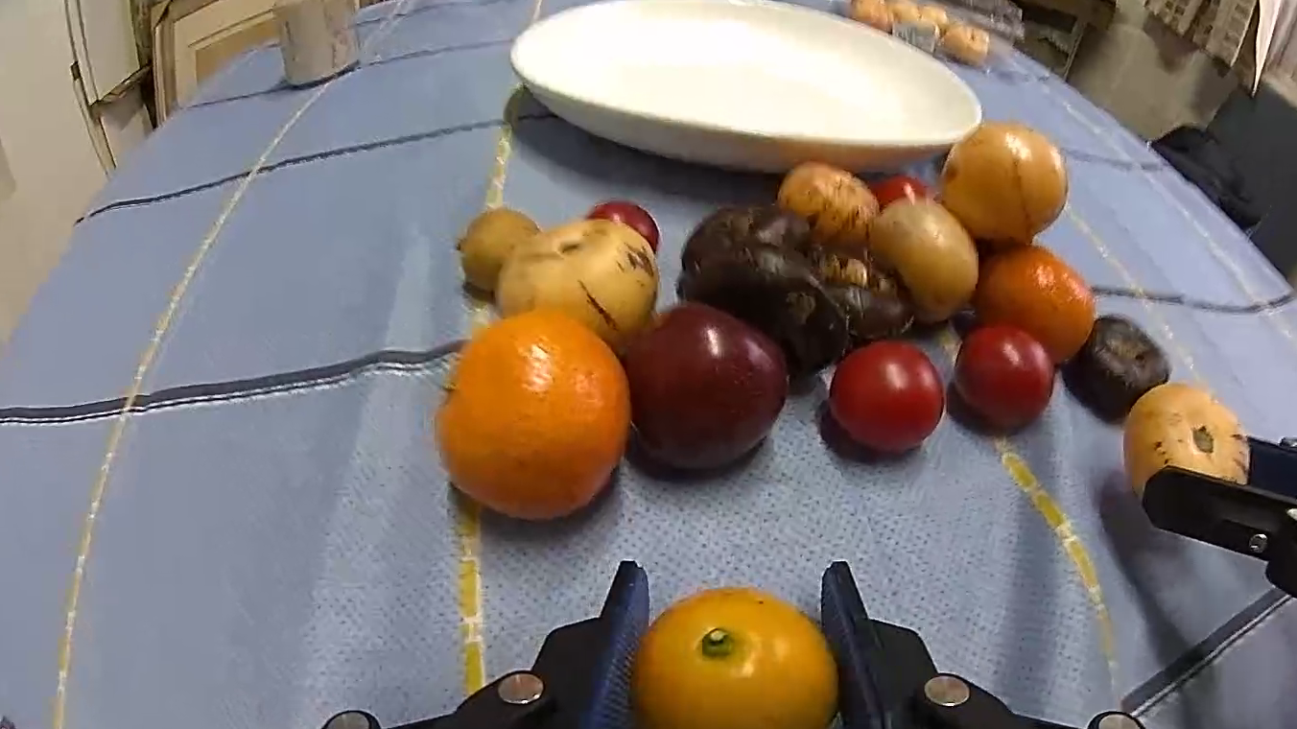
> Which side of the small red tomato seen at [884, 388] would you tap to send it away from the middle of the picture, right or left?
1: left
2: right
1
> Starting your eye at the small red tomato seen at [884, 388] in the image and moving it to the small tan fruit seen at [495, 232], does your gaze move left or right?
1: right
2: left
2
